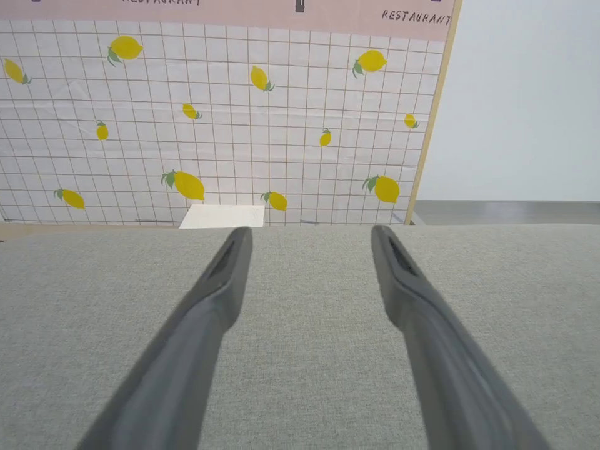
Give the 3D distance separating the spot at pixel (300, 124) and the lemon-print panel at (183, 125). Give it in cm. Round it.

31 cm

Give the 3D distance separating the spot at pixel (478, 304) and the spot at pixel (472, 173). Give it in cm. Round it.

98 cm

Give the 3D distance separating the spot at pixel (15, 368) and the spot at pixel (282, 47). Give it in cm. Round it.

74 cm

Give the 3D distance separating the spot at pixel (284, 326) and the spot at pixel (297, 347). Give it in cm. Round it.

2 cm

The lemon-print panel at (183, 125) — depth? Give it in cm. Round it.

78 cm

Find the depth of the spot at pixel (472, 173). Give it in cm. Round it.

111 cm

